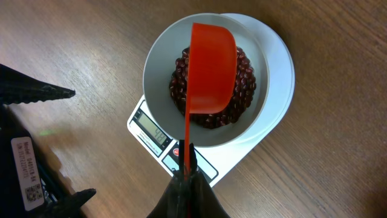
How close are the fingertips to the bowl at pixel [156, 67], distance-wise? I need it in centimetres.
Close to 14.3 centimetres.

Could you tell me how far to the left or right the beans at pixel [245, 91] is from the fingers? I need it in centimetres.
From here, 5.3 centimetres right.

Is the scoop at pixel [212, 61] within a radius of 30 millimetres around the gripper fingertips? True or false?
false

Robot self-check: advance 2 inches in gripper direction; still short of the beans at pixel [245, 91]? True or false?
true

